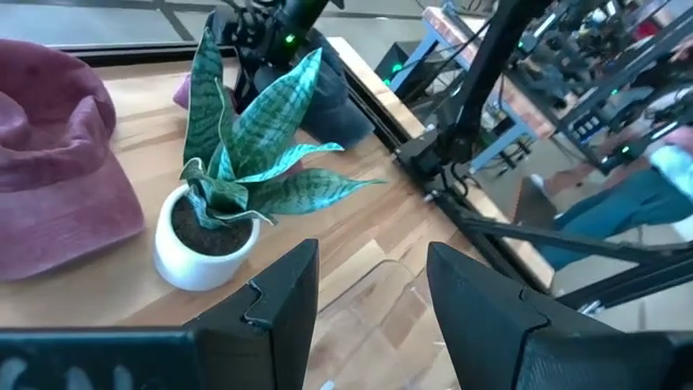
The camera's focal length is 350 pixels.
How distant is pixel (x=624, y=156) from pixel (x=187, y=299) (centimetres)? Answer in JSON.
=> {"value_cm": 191.5}
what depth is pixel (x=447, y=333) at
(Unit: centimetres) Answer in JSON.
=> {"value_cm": 9.2}
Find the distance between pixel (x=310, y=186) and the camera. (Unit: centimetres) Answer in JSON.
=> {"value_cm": 30.7}
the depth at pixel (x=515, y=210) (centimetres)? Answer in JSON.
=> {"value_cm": 285.3}
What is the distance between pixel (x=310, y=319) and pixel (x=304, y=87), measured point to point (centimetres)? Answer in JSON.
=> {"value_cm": 25.7}
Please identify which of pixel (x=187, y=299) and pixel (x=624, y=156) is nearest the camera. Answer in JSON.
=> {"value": "pixel (x=187, y=299)"}
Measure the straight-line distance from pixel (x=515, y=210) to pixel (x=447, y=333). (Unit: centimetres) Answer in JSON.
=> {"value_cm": 307.0}
